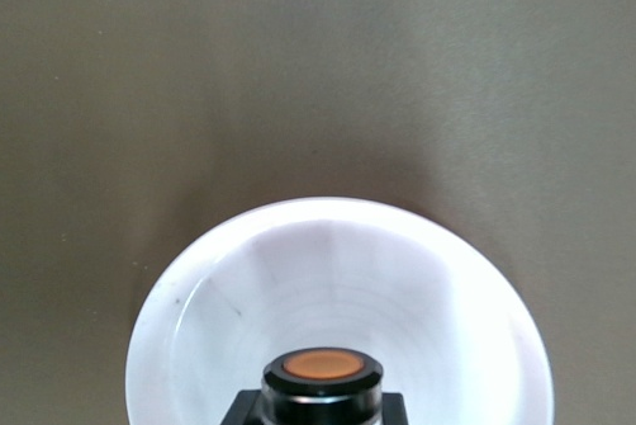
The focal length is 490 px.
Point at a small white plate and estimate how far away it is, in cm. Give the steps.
Pixel: (299, 273)
Endpoints: (134, 329), (540, 340)
Size in the image = √((540 - 134)² + (340 - 329)²) = 406 px
Actual size ≈ 17.2 cm
Depth = focal length · actual size / size in the image = 490 · 17.2 / 406 = 20.8 cm
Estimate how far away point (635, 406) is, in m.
0.222
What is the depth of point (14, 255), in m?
0.230
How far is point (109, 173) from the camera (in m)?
0.218
